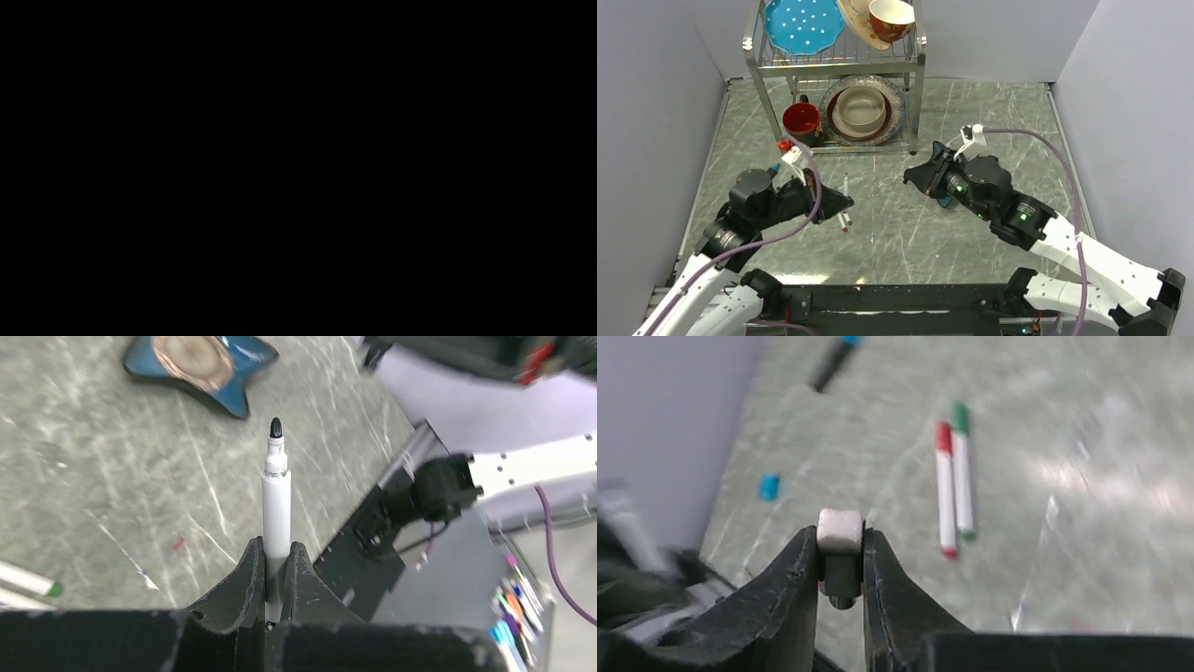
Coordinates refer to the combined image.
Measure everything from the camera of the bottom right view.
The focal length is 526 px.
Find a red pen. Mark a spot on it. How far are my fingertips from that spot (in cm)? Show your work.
Where the fingertips would meet: at (839, 542), depth ≈ 14.9 cm
Red pen: at (942, 487), depth ≈ 46.5 cm
Forward = object depth - fingertip depth = 46.5 - 14.9 = 31.6 cm
Right of the fingertips ≈ 8.0 cm
Down from the fingertips ≈ -1.0 cm
Distance = sqrt(forward^2 + right^2 + down^2) = sqrt(31.6^2 + 8.0^2 + (-1.0)^2) = 32.6 cm
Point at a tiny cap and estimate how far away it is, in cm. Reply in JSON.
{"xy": [839, 529], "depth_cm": 13.4}
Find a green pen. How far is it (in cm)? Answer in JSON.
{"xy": [962, 467], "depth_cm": 45.5}
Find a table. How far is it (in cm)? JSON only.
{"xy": [1116, 427], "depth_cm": 37.6}
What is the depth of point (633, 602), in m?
0.252
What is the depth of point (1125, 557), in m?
0.352
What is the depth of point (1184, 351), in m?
0.354
